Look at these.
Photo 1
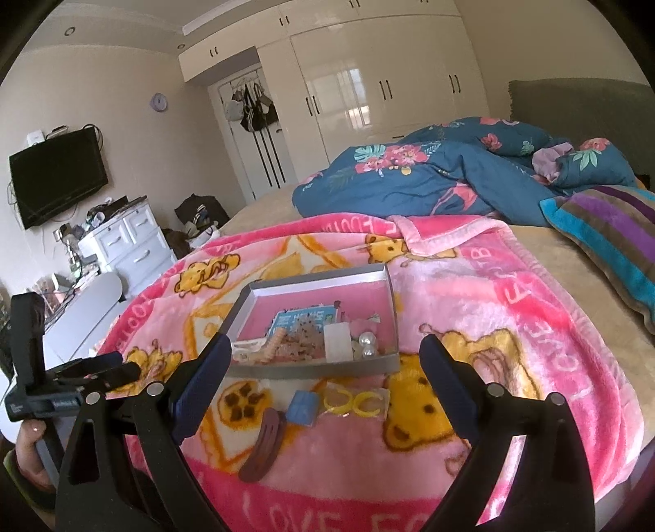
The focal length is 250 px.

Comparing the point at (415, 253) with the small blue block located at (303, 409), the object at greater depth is the point at (415, 253).
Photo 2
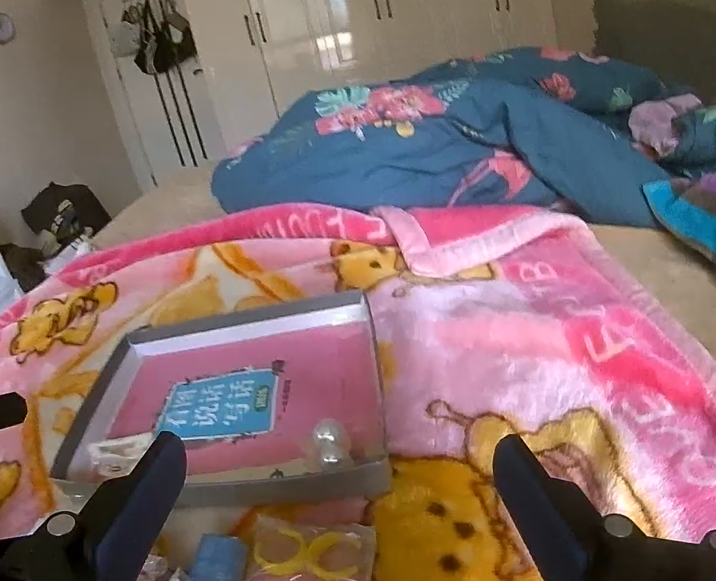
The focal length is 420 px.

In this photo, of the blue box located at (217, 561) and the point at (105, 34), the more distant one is the point at (105, 34).
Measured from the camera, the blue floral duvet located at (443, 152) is 62 centimetres away.
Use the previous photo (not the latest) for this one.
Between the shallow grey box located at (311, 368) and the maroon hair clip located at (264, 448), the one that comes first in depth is the maroon hair clip.
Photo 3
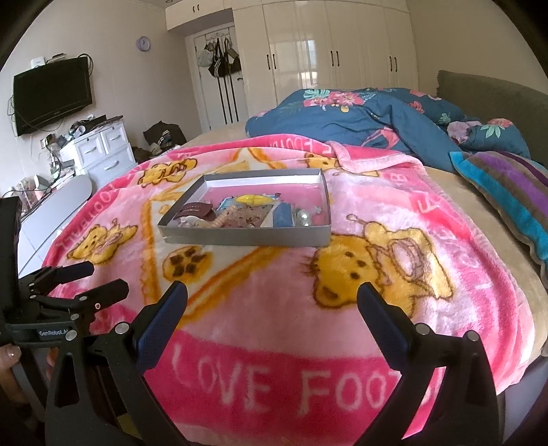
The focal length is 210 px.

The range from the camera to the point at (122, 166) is 132 centimetres.
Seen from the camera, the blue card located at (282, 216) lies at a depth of 31 centimetres.
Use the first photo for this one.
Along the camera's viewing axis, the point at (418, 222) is 58 centimetres out.
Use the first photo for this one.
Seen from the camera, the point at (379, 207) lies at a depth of 64 centimetres.
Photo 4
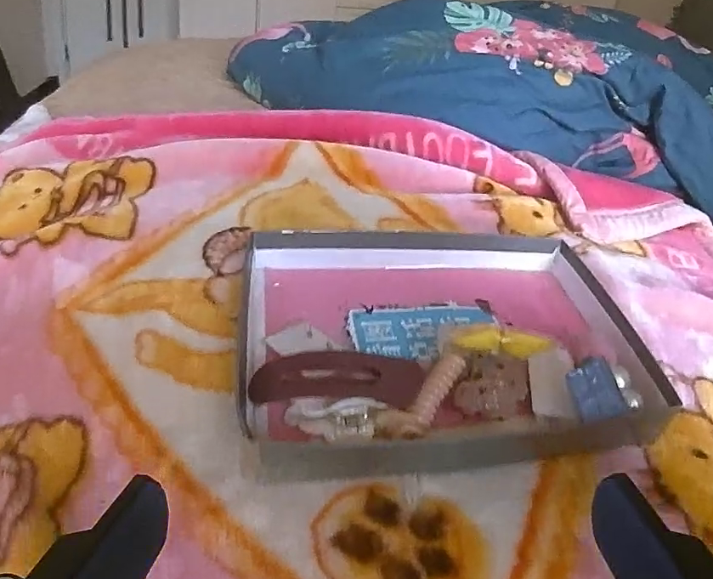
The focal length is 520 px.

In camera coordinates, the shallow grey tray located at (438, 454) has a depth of 29 centimetres.
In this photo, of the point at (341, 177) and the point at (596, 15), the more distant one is the point at (596, 15).
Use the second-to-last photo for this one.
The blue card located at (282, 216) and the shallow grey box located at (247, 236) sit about 6 centimetres from each other.
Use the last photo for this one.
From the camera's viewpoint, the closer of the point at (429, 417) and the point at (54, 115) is the point at (429, 417).
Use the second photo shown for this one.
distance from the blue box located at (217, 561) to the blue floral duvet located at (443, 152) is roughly 61 centimetres
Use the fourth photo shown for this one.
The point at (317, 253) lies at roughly 47 centimetres from the camera.
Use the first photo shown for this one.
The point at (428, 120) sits 219 centimetres from the camera.
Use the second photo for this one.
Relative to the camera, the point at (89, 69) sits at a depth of 244 centimetres.
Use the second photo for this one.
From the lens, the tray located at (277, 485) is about 26 centimetres away.
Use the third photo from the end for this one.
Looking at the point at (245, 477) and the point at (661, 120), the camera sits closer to the point at (245, 477).
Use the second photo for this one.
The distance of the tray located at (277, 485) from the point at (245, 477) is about 5 centimetres.
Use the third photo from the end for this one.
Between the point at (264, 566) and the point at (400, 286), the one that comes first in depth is the point at (264, 566).
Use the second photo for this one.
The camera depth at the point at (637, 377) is 30 centimetres.
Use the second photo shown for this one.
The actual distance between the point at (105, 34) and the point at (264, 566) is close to 377 centimetres.
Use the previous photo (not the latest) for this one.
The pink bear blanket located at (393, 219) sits 34 centimetres from the camera.
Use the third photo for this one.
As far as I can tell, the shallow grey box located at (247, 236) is 33 centimetres from the camera.
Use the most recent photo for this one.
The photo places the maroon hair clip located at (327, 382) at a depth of 31 centimetres.
